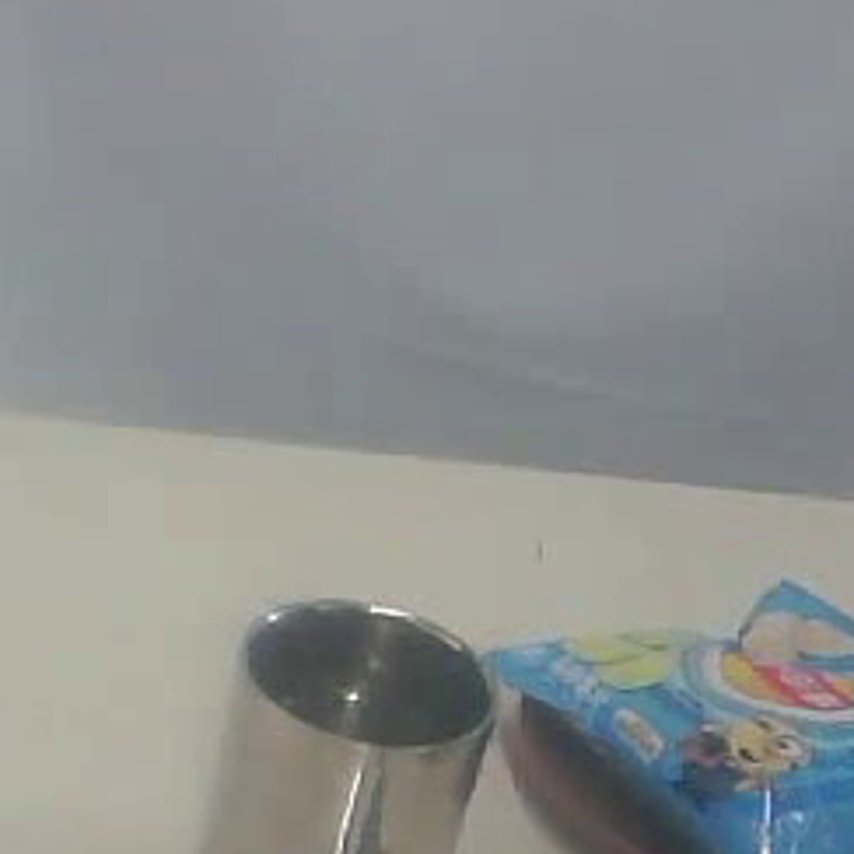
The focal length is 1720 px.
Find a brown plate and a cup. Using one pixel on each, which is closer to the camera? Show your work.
Brown plate: pixel (642, 845), depth ≈ 50.8 cm
Cup: pixel (334, 785), depth ≈ 42.4 cm
Compare the depths: 42.4 < 50.8
Closer to the camera: cup
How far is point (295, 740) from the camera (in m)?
0.42
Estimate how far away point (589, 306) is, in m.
1.12
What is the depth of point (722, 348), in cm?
114.8
